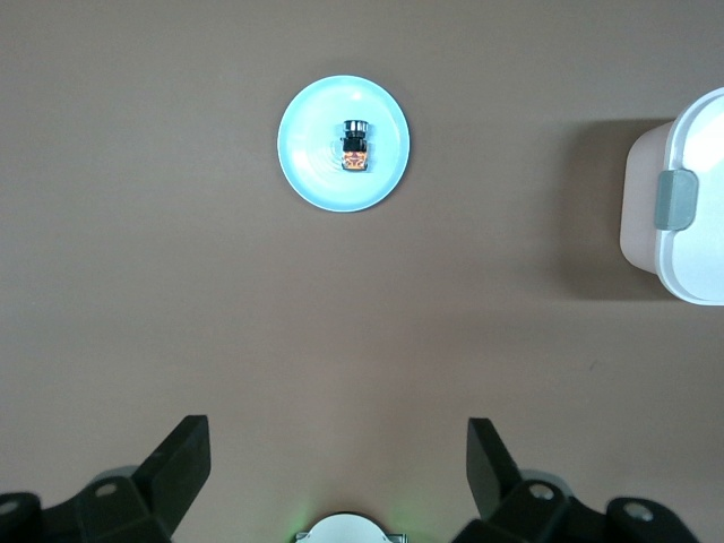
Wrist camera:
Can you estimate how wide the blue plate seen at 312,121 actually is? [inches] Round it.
7 inches

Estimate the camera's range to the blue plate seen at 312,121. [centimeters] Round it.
62 centimeters

